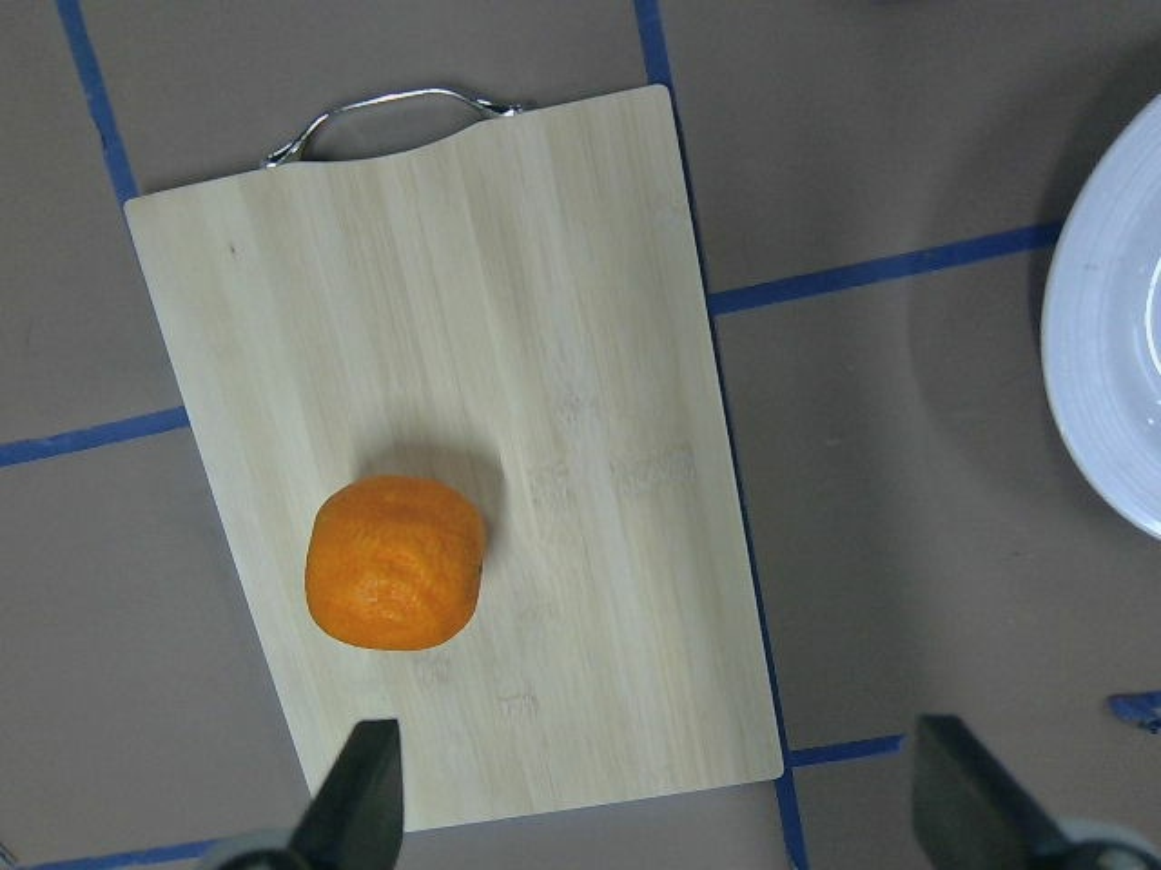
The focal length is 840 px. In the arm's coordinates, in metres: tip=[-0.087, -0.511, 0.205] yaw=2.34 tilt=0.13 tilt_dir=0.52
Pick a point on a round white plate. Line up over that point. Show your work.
Round white plate: at (1102, 303)
Where the gripper would land: (631, 444)
Gap right in the picture: about 0.191 m
Gap up in the picture: about 0.063 m
Picture right, in the arm's axes = (cos(yaw), sin(yaw)) = (cos(2.34), sin(2.34)) = (-0.696, 0.718)
Picture up, in the arm's axes = (-sin(yaw), cos(yaw)) = (-0.718, -0.696)
Move = gap right * picture right + gap up * picture up = 0.191 * (-0.696, 0.718) + 0.063 * (-0.718, -0.696) = (-0.178, 0.093) m
Target = tip + move = (-0.087, -0.511) + (-0.178, 0.093) = (-0.265, -0.418) m
Distance to move = sqrt((-0.178)^2 + 0.093^2) = 0.201 m
Already lined up (within 0.02 m)? 0.201 >= 0.02, so no
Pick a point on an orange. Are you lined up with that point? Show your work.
Orange: at (396, 542)
Where the gripper would land: (631, 444)
Gap right in the picture: about -0.094 m
Gap up in the picture: about -0.022 m
Picture right, in the arm's axes = (cos(yaw), sin(yaw)) = (cos(2.34), sin(2.34)) = (-0.696, 0.718)
Picture up, in the arm's axes = (-sin(yaw), cos(yaw)) = (-0.718, -0.696)
Move = gap right * picture right + gap up * picture up = -0.094 * (-0.696, 0.718) + (-0.022) * (-0.718, -0.696) = (0.081, -0.052) m
Target = tip + move = (-0.087, -0.511) + (0.081, -0.052) = (-0.006, -0.563) m
Distance to move = sqrt(0.081^2 + (-0.052)^2) = 0.096 m
Lined up (within 0.02 m)? 0.096 >= 0.02, so no
